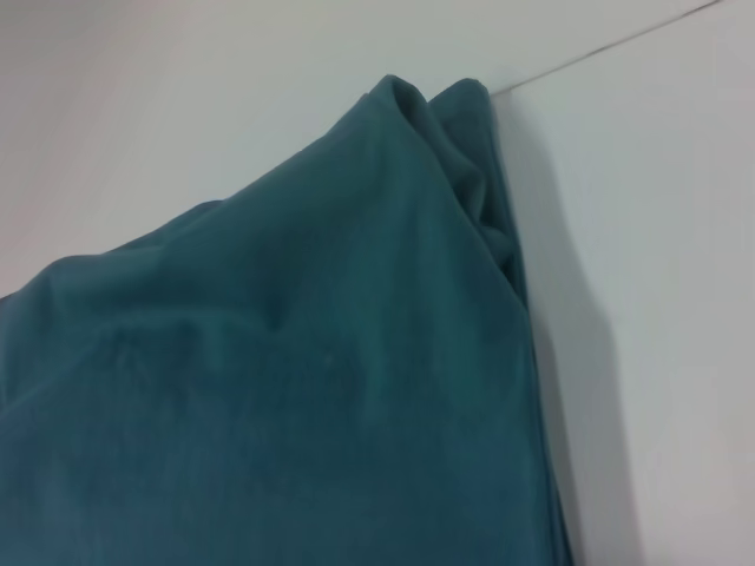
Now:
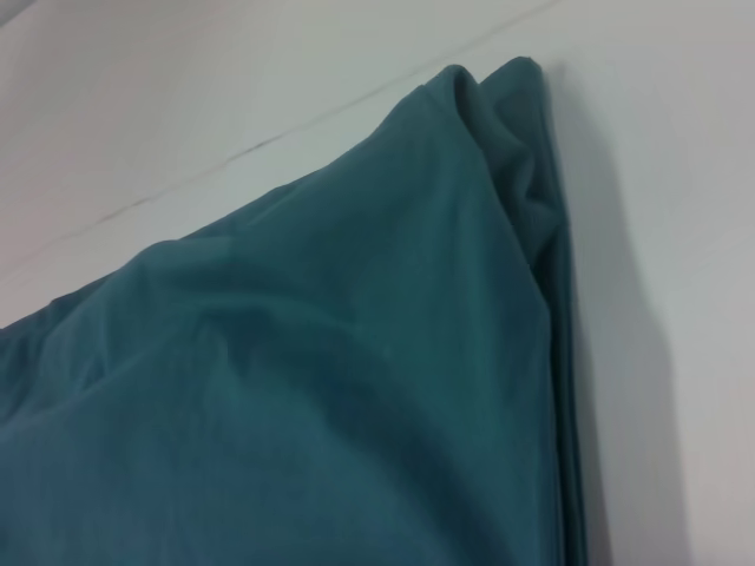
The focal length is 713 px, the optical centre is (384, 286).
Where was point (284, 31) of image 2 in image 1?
[187, 102]
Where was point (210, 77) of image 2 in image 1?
[99, 148]
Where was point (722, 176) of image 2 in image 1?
[711, 323]
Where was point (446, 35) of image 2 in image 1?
hidden
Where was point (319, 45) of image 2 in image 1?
[227, 122]
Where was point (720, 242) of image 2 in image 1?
[719, 408]
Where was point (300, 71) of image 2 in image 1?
[206, 151]
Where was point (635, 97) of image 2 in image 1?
[597, 217]
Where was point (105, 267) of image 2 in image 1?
out of view
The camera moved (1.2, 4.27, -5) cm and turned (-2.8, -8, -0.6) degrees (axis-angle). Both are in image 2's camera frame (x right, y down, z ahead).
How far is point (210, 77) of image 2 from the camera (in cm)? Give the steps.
Match in image 1: (99, 148)
Lens distortion: small
Without the rotation = (99, 148) rotated by (2.8, 8, 0.6) degrees = (208, 116)
Disparity in y = 116 - 77 = 39 px
Pixels from centre = 116 - 286 = -170 px
Depth = (focal length * move down - pixels from centre * move ahead) / disparity = (713 * 4.27 - (-170) * (-5)) / 39 = (3044.51 - 850) / 39 = 2194.51 / 39 = 56.3 cm
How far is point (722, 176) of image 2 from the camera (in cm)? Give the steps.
Match in image 1: (711, 323)
Lens distortion: small
Without the rotation = (711, 323) rotated by (2.8, 8, 0.6) degrees = (840, 294)
Disparity in x = 840 - 722 = 118 px
Pixels from centre = 840 - 384 = 456 px
Depth = (focal length * move right - pixels from centre * move ahead) / disparity = (713 * 1.2 - 456 * (-5)) / 118 = (855.6 - (-2280)) / 118 = 3135.6 / 118 = 26.6 cm
